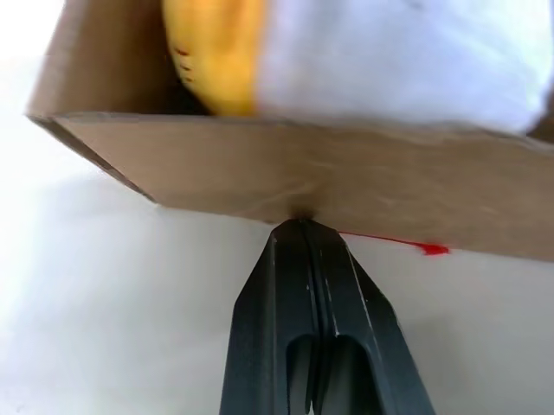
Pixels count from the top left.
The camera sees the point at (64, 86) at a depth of 6.8 centimetres.
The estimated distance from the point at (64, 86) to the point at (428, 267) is 10.6 centimetres.
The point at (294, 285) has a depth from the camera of 6.4 centimetres.
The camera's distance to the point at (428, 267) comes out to 10.4 centimetres.
